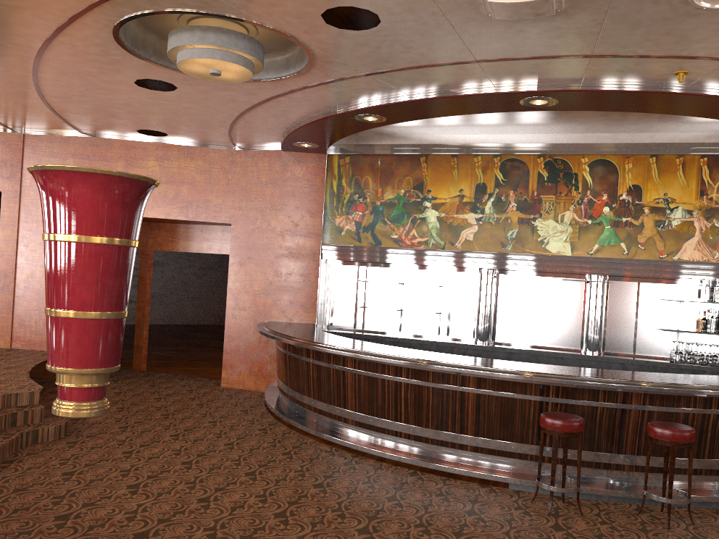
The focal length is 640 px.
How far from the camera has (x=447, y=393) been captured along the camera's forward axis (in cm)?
594

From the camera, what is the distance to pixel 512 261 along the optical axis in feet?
28.2

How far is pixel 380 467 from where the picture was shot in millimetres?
5978

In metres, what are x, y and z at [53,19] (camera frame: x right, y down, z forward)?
(-2.38, -1.94, 5.04)

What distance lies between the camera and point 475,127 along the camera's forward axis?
8364 millimetres

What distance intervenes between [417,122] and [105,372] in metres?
6.86

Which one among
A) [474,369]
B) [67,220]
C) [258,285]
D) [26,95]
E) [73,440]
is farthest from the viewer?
[258,285]

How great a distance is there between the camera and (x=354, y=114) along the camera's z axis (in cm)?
705

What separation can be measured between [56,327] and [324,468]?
427 cm

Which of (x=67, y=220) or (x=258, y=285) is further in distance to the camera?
(x=258, y=285)

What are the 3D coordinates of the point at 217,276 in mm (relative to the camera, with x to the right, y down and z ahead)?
(-4611, 226, 20935)

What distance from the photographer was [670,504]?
4.87 meters

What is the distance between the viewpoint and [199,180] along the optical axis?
9.60m

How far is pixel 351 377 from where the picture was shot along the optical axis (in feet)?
21.7

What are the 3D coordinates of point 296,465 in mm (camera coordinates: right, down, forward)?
(-576, 1802, 5875)

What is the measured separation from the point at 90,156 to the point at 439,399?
644cm

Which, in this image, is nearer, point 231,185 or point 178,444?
point 178,444

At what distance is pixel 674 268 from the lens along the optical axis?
7960 mm

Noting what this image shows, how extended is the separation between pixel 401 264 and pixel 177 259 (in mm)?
12541

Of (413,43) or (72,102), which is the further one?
(72,102)

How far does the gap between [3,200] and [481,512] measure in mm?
8138

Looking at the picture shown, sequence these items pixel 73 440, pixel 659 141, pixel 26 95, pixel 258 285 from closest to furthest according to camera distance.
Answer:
pixel 73 440 → pixel 26 95 → pixel 659 141 → pixel 258 285

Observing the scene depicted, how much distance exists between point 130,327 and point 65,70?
13.0m
